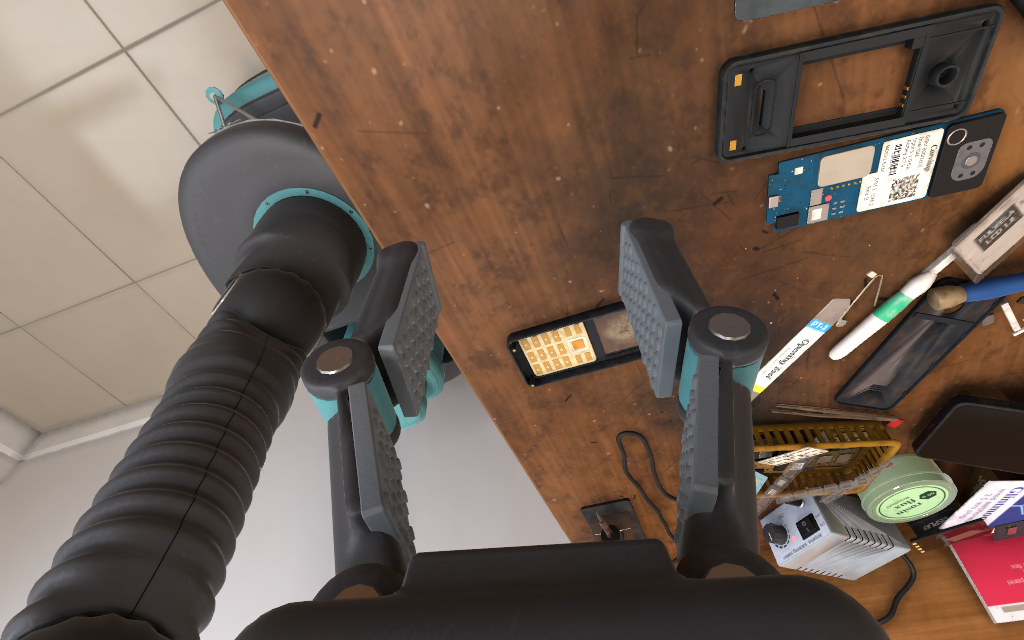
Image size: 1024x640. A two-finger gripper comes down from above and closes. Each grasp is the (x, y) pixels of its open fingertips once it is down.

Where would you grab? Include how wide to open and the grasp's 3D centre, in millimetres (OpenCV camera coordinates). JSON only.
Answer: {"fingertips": [[868, 297], [902, 313]], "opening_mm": 32, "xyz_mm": [249, -10, 331]}

